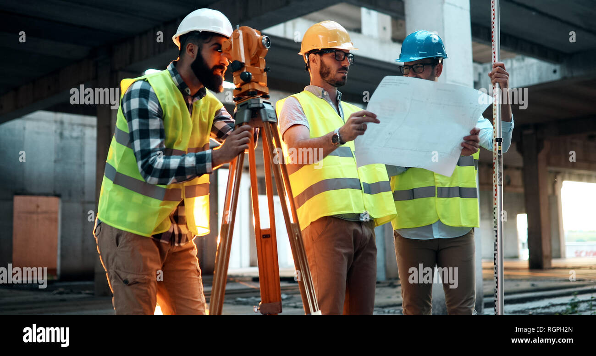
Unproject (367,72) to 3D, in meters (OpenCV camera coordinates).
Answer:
(1.72, -2.59, 13.52)

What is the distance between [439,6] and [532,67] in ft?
30.5

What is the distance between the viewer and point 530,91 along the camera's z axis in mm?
16203

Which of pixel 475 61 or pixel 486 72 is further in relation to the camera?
pixel 475 61

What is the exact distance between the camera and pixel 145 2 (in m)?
9.44

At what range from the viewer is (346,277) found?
2.87m

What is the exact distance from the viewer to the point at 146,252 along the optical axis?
2395mm

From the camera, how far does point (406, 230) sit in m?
3.29

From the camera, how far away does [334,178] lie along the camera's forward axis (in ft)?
9.55

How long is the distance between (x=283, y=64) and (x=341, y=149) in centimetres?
1028

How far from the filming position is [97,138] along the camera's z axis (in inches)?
466

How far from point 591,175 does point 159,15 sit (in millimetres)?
33686

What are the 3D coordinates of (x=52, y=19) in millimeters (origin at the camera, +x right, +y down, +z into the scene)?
(-4503, -2898, 10078)

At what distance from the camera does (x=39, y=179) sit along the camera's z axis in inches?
677

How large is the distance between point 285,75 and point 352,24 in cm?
377

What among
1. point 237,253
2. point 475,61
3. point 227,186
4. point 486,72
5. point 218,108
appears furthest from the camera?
point 237,253

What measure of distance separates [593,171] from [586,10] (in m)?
21.3

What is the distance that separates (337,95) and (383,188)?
614 millimetres

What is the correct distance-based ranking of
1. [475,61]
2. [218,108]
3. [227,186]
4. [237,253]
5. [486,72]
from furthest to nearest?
[237,253] > [475,61] > [486,72] > [218,108] > [227,186]

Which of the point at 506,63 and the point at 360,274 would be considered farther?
the point at 506,63

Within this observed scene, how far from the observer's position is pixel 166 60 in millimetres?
10883

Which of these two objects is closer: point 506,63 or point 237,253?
point 506,63
